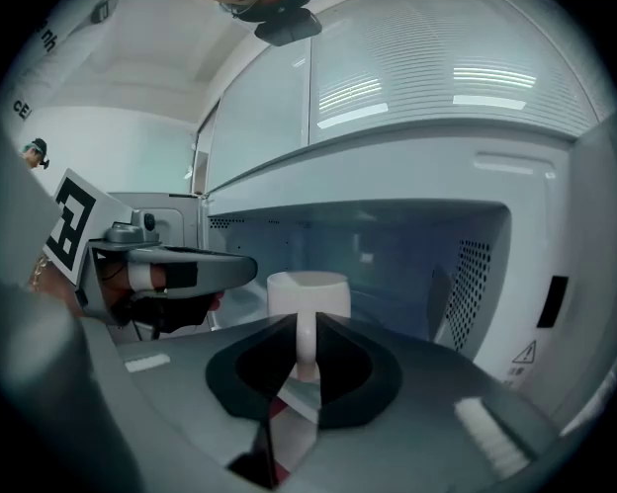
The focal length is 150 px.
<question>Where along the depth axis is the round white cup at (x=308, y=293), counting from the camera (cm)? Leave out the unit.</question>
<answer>11</answer>
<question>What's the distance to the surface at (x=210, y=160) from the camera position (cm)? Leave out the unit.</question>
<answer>125</answer>
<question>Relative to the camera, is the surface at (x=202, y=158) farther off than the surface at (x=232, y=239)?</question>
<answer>yes</answer>
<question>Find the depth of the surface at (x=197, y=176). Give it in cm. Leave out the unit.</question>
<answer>199</answer>
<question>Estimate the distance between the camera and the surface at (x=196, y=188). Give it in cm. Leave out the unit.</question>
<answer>201</answer>
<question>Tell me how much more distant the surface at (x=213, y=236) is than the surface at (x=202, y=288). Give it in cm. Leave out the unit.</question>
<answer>12</answer>
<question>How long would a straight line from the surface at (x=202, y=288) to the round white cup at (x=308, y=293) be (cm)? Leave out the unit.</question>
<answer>8</answer>
